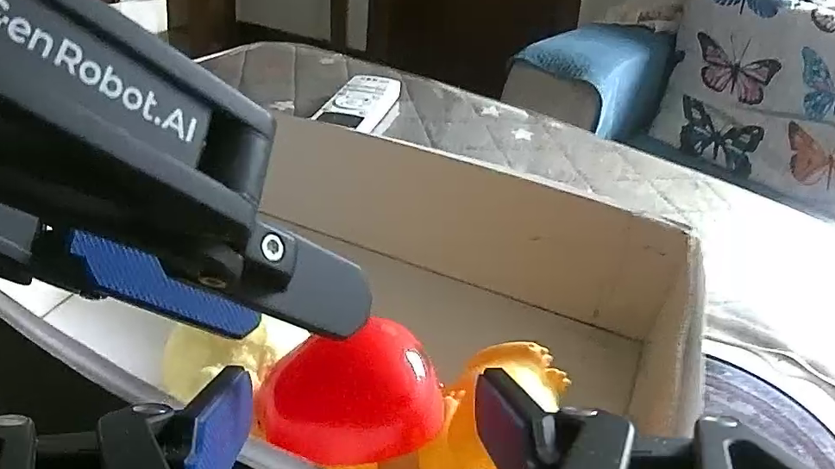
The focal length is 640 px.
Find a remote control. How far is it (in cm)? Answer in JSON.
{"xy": [360, 103], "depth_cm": 52.9}
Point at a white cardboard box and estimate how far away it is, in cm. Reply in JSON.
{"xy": [493, 250], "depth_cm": 32.2}
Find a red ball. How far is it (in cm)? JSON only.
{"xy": [355, 397], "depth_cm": 17.7}
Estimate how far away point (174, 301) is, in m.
0.16
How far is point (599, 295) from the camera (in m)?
0.30
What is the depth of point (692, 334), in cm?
21.0
